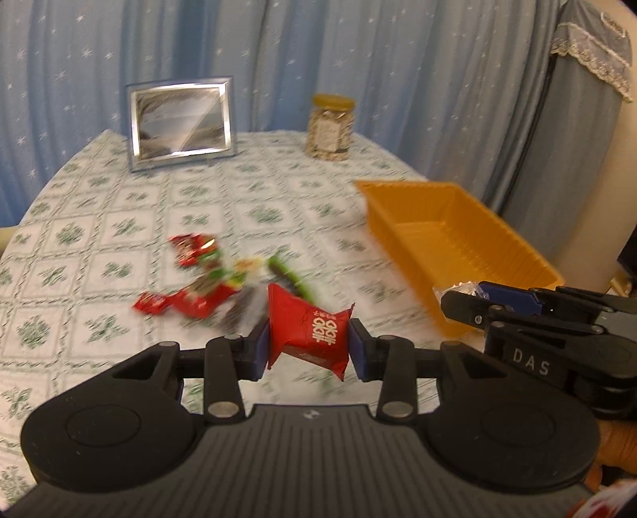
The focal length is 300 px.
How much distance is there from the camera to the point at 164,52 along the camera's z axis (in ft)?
1.909

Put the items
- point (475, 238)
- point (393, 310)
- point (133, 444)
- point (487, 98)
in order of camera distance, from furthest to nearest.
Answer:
1. point (487, 98)
2. point (475, 238)
3. point (393, 310)
4. point (133, 444)

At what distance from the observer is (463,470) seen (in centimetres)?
3.8

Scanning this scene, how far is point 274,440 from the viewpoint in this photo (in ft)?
0.168

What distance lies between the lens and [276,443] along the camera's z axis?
5.0cm

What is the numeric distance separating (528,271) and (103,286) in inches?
21.20

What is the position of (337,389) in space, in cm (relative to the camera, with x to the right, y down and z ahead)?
(2.3, 11.6, 23.3)

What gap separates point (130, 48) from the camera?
0.532 metres

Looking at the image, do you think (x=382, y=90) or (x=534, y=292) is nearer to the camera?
(x=534, y=292)

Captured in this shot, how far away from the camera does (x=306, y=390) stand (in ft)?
0.751

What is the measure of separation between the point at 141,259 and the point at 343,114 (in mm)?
482

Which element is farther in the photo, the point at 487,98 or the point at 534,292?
the point at 487,98

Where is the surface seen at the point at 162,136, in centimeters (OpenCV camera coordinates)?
(-27.6, -21.6, 47.9)

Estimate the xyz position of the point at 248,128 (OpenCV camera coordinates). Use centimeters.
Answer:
(-17.2, -34.5, 76.8)

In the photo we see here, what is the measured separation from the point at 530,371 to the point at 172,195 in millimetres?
485

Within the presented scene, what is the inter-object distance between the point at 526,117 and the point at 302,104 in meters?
1.027

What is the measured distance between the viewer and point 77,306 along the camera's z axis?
0.246 meters

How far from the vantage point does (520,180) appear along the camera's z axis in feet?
3.596

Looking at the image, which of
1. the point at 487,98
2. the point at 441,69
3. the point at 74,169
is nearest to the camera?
the point at 74,169

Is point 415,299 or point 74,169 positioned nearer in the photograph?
point 415,299

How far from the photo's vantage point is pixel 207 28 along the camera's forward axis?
1.917ft

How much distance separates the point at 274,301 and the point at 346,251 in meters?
0.246

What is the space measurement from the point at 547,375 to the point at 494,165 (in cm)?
138.8
